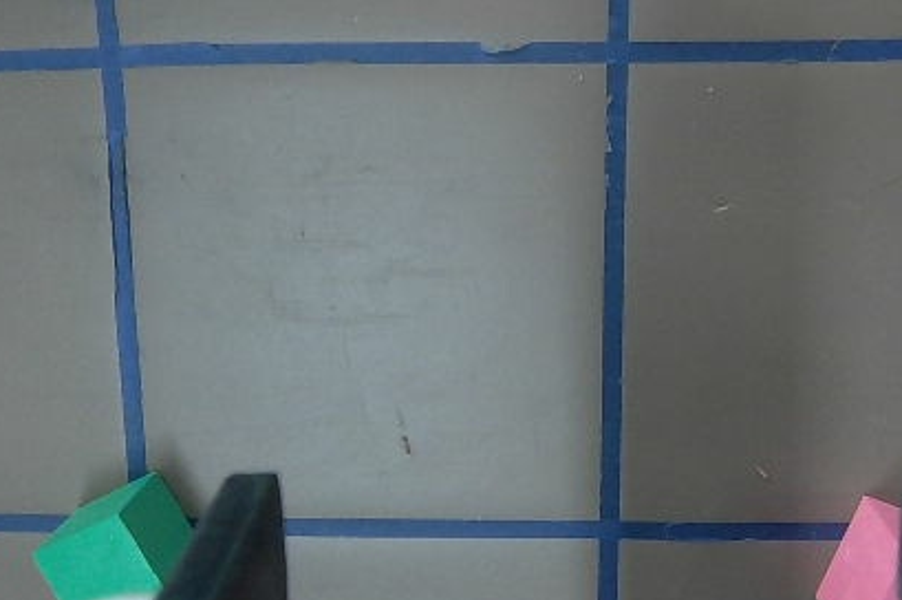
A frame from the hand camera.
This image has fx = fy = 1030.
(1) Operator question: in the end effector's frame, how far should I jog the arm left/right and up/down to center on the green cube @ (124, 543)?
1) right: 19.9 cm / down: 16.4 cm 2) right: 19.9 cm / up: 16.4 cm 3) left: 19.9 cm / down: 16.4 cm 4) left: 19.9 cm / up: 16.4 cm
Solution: 3)
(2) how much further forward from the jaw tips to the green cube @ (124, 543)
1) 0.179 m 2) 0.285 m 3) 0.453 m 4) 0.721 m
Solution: 2)
